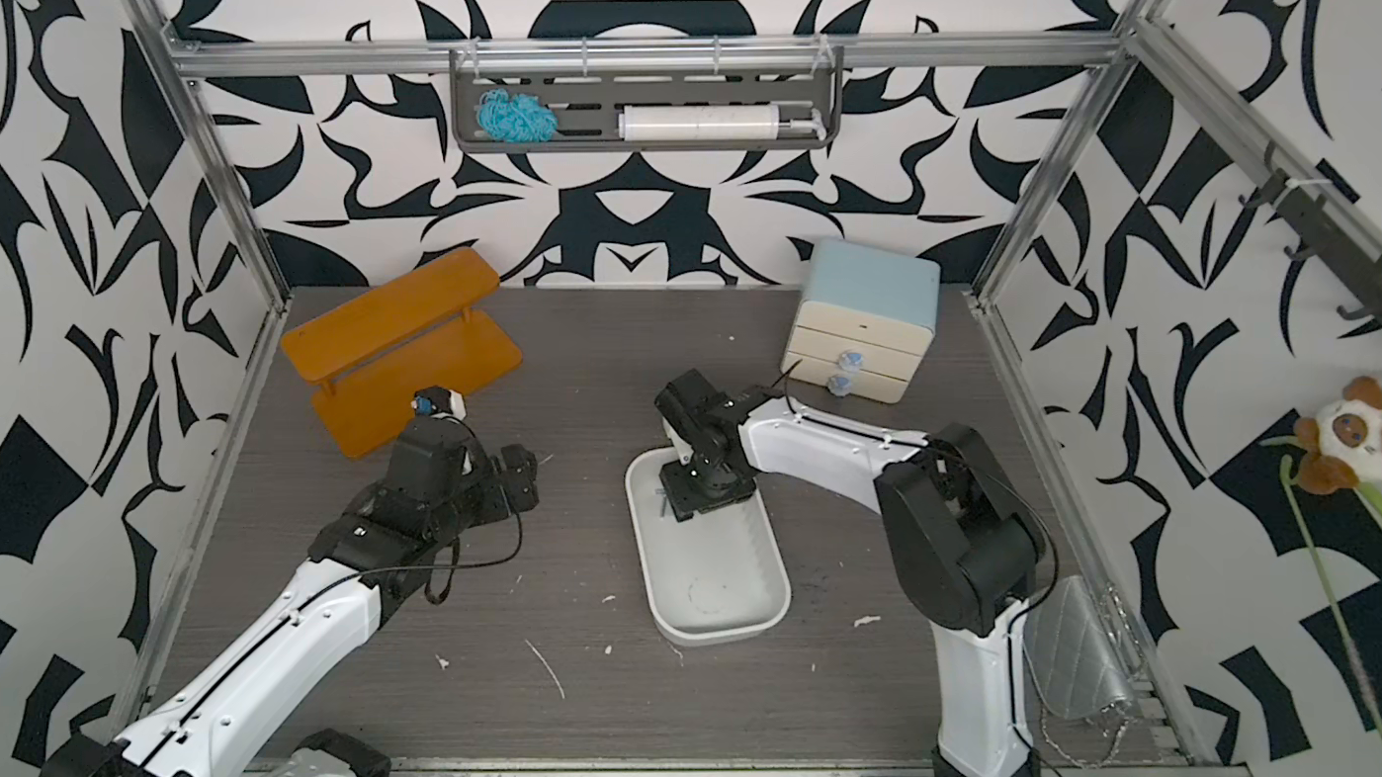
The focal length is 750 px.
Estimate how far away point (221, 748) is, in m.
0.434
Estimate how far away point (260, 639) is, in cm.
49.4
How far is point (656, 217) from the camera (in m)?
1.164
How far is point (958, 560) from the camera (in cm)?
53.1
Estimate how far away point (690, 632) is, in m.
0.813
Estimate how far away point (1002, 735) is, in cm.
61.6
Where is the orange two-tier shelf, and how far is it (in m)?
(372, 356), 0.961 m
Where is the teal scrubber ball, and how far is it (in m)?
(503, 113), 0.921 m
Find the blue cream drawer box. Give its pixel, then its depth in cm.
(864, 318), 98.6 cm
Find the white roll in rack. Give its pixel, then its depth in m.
(635, 123), 0.917 m
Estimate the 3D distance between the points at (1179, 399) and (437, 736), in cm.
92.2
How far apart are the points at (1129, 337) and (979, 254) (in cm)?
31.0
